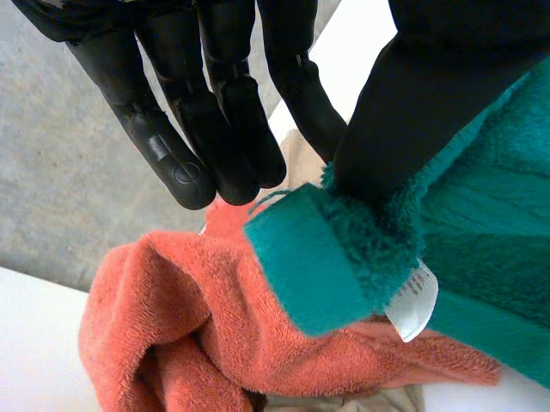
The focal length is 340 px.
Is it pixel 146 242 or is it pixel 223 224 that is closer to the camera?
pixel 146 242

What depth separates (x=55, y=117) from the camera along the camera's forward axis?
0.47m

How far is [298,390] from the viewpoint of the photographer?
0.20m

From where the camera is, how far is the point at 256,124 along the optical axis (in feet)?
0.45

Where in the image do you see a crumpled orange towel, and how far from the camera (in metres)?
(173, 326), 0.224 metres

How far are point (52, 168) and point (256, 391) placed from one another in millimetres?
446

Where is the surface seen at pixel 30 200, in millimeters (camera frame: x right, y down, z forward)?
(-358, -12, 488)

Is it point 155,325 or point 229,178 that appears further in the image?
point 155,325

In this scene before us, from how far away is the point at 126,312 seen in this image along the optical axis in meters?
0.20

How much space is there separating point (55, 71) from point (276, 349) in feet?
1.54

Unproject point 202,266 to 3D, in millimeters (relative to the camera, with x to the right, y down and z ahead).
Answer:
(-47, 37, 216)

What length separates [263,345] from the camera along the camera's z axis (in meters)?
0.21

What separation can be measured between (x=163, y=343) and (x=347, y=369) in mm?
125

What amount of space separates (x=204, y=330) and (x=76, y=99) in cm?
39.6

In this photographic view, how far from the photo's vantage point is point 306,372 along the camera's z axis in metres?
0.20

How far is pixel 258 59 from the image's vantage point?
21.55 inches

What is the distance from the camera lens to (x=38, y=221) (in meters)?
0.50

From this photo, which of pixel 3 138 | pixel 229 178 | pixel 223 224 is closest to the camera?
pixel 229 178

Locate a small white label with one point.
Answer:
[412, 300]
